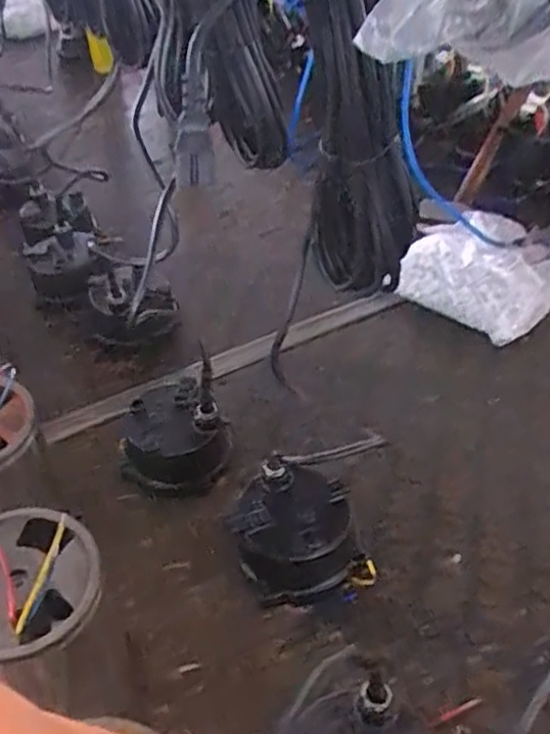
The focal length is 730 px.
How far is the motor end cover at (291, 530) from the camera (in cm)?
71.1
